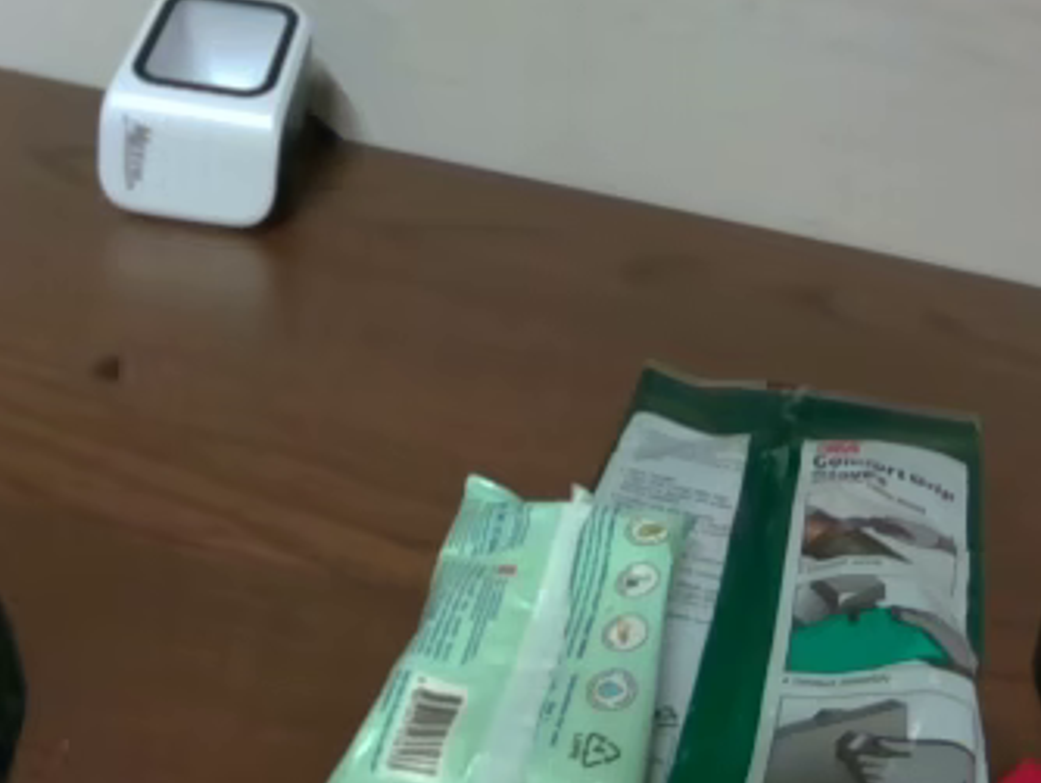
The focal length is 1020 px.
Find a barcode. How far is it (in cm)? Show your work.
Location: (431, 719)
Opposite edges: (410, 773), (440, 688)
Span in pixels = √((440 - 410)² + (773 - 688)²) = 90 px
Physical span ≈ 2.2 cm
Depth = focal length · physical span / span in pixels = 1020 · 2.2 / 90 = 24.9 cm
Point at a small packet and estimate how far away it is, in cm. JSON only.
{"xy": [487, 775], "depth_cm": 24.6}
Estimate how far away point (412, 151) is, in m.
0.64
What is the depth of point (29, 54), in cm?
64.9
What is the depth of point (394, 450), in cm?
38.6
